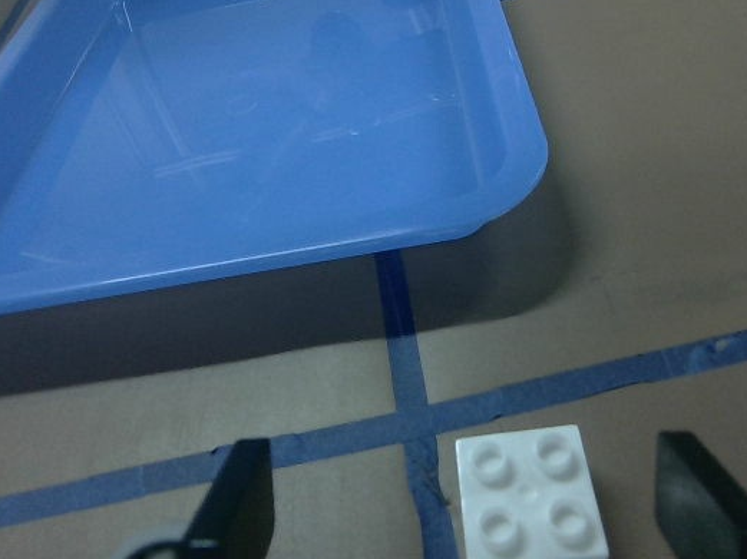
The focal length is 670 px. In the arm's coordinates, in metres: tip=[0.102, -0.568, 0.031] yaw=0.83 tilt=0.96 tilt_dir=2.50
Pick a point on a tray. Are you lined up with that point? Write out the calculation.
Tray: at (286, 85)
Where the gripper would land if lowered vertically: (463, 467)
Offset right in the image ≈ -0.079 m
Offset up in the image ≈ 0.223 m
Image right, in the arm's axes = (cos(yaw), sin(yaw)) = (cos(0.83), sin(0.83)) = (0.675, 0.738)
Image up, in the arm's axes = (-sin(yaw), cos(yaw)) = (-0.738, 0.675)
Move = offset right * image right + offset up * image up = -0.079 * (0.675, 0.738) + 0.223 * (-0.738, 0.675) = (-0.218, 0.092) m
Goal = tip + move = (0.102, -0.568) + (-0.218, 0.092) = (-0.116, -0.476) m
Distance to move = sqrt((-0.218)^2 + 0.092^2) = 0.237 m
Lined up (within 0.02 m)? 0.237 >= 0.02, so no
